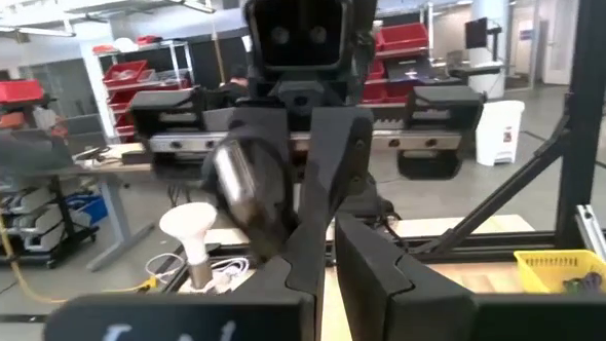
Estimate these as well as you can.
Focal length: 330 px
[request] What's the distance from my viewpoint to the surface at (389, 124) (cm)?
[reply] 18.4 centimetres
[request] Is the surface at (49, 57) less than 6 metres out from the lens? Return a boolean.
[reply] True
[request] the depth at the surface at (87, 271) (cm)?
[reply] 239.6 centimetres
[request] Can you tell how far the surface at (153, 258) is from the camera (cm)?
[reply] 244.4 centimetres
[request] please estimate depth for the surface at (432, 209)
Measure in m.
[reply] 2.722 metres
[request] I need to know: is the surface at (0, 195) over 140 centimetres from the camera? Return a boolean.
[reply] True
